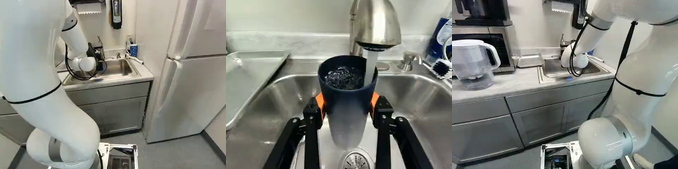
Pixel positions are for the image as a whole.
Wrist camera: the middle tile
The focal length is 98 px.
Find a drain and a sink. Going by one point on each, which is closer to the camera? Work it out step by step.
Drain: at (356, 162), depth ≈ 31.4 cm
Sink: at (416, 89), depth ≈ 35.3 cm
Comparison: 31.4 < 35.3
Closer: drain
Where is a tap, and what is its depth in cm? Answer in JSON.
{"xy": [377, 21], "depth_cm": 9.7}
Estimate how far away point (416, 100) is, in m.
0.37
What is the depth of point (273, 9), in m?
0.34
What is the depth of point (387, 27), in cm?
9.5
